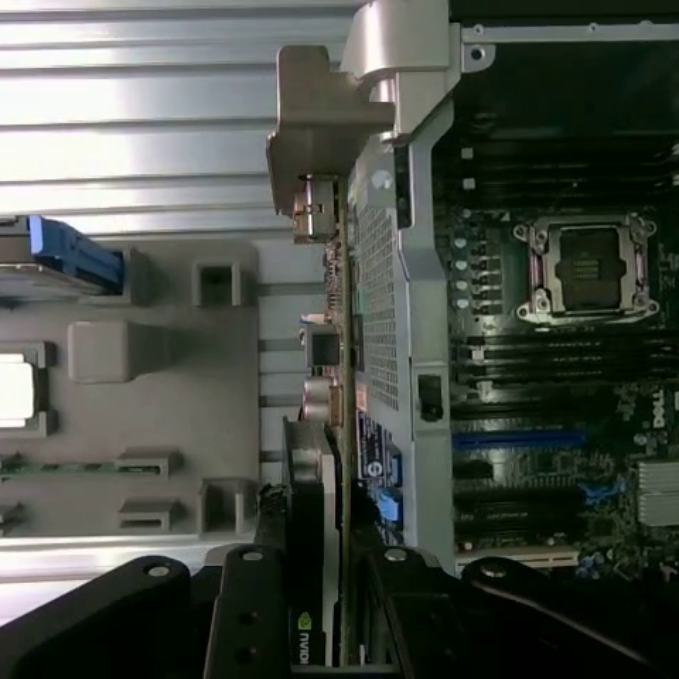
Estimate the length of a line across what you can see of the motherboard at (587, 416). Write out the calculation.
Real size ≈ 30.4 cm
Edge pixels: (587, 140), (587, 577)
Apparent size = 577 − 140 = 437 px
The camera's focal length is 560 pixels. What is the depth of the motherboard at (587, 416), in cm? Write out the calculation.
Distance from the camera = focal length × real size / apparent size = 560 × 30.4 / 437 = 39.0 cm
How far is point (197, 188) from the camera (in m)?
0.399
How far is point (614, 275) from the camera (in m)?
0.386
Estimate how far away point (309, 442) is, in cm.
14.5
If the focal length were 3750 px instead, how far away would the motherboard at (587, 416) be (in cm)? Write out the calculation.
Distance from the camera = focal length × real size / apparent size = 3750 × 30.4 / 437 = 260.9 cm
